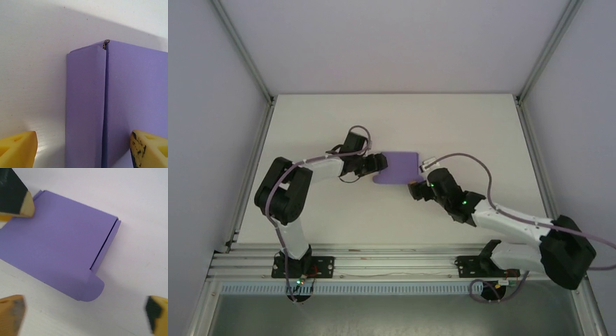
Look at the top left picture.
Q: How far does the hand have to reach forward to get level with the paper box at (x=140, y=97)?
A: 0.014 m.
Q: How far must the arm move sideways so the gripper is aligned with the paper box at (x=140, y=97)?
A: Right: 0.038 m.
